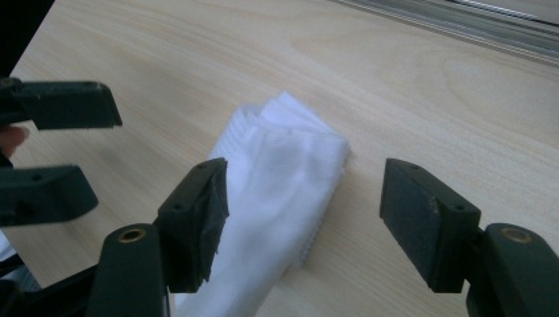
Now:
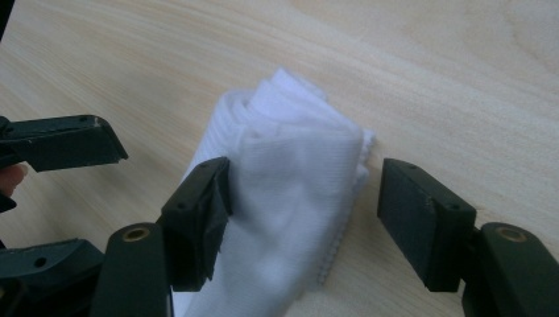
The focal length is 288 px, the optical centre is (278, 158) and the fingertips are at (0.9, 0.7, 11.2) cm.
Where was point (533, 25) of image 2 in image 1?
[459, 78]
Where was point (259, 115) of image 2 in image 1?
[268, 122]
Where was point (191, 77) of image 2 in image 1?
[206, 93]
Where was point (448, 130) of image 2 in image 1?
[403, 146]
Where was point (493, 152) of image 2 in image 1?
[432, 163]
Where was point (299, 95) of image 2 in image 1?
[299, 111]
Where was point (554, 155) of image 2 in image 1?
[471, 166]
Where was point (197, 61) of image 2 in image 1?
[212, 81]
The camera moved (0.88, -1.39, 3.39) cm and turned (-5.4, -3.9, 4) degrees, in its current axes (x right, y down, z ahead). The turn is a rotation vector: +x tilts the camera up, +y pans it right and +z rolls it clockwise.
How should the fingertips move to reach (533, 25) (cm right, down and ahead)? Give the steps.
Match in image 1: (459, 78)
Lens distortion: small
With the camera's turn undone = (459, 78) rotated by (5.4, 3.9, -4) degrees = (487, 29)
Disparity in x = 487 − 533 = -46 px
Pixels from centre = 487 − 278 = 209 px
Depth = (focal length × move right − pixels from centre × move ahead) / disparity = (288 × 0.88 − 209 × 3.39) / (-46) = (253.44 − 708.51) / (-46) = -455.07 / (-46) = 9.9 cm
Right of the camera = (x − centre x) × depth / focal length = (533 − 278) × 9.9 / 288 = 8.8 cm
Down from the camera = (y − centre y) × depth / focal length = (25 − 158) × 9.9 / 288 = -4.6 cm
Offset = (right, down, depth) − fingertips = (8.8, -4.6, 9.9) − (0.9, 0.7, 11.2) = (7.9, -5.3, -1.3) cm
If I closed now, would that point be between the fingertips? no
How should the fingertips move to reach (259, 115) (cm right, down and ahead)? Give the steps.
Match in image 1: (268, 122)
Lens distortion: small
With the camera's turn undone = (268, 122) rotated by (5.4, 3.9, -4) degrees = (284, 94)
Disparity in x = 284 − 259 = 25 px
Pixels from centre = 284 − 278 = 6 px
Depth = (focal length × move right − pixels from centre × move ahead) / disparity = (288 × 0.88 − 6 × 3.39) / 25 = (253.44 − 20.34) / 25 = 233.1 / 25 = 9.3 cm
Right of the camera = (x − centre x) × depth / focal length = (259 − 278) × 9.3 / 288 = -0.6 cm
Down from the camera = (y − centre y) × depth / focal length = (115 − 158) × 9.3 / 288 = -1.4 cm
Offset = (right, down, depth) − fingertips = (-0.6, -1.4, 9.3) − (0.9, 0.7, 11.2) = (-1.5, -2.1, -1.9) cm
If I closed now, would that point be between the fingertips? no
